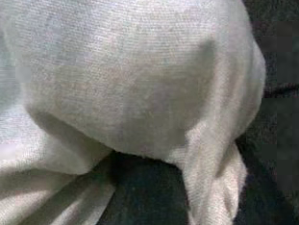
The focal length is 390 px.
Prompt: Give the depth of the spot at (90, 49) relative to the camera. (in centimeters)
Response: The camera is 6.1 centimeters from the spot at (90, 49).

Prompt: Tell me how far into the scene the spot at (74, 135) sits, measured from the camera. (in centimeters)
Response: The camera is 7.4 centimeters from the spot at (74, 135).

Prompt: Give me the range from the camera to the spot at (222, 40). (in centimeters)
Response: 6.1 centimeters or so.

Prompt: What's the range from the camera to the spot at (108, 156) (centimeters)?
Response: It's 8.2 centimeters away.

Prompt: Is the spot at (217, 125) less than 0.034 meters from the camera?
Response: no

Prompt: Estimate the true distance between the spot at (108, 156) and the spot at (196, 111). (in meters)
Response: It's about 0.024 meters.

